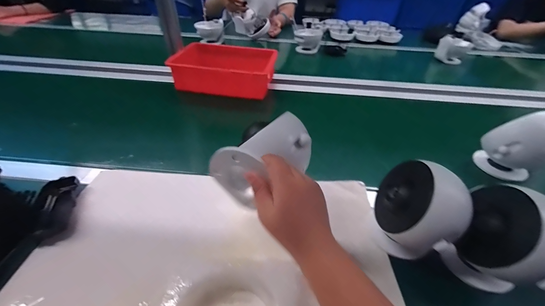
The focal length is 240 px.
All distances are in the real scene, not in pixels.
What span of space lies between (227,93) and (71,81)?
539 mm

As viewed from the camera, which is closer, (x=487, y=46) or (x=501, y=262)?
(x=501, y=262)

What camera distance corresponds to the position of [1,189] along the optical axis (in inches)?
14.84

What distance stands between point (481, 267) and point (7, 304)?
0.574 m

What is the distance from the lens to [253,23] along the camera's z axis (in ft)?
3.769

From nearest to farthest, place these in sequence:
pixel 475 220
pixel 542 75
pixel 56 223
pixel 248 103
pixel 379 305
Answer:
pixel 379 305
pixel 475 220
pixel 56 223
pixel 248 103
pixel 542 75

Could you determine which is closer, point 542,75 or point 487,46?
point 487,46

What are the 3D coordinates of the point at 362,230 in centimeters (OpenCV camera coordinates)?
(14.6, 12.6, 39.7)

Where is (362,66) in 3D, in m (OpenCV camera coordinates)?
(0.448, -0.431, 1.219)

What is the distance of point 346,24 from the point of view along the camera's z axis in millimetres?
1339

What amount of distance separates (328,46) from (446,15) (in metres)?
1.683

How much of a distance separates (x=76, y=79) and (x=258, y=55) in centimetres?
60.8

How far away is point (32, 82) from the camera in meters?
0.849

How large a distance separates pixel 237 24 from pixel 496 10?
148.0 cm

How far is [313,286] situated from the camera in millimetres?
258

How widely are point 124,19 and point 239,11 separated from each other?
1123mm

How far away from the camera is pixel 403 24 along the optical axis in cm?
217.6

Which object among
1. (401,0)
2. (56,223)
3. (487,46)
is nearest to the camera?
(56,223)

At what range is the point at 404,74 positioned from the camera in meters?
1.210

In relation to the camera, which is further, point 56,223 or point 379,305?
point 56,223

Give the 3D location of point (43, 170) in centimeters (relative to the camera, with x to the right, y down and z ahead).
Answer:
(-43.3, 3.3, 46.2)

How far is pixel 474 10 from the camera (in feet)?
3.832

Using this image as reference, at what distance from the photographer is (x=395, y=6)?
6.909 feet
